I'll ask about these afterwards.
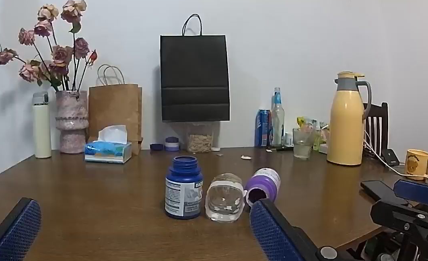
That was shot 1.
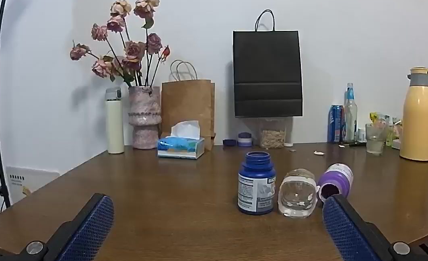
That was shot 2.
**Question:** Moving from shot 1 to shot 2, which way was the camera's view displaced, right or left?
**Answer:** left

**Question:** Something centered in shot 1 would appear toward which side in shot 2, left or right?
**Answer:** right

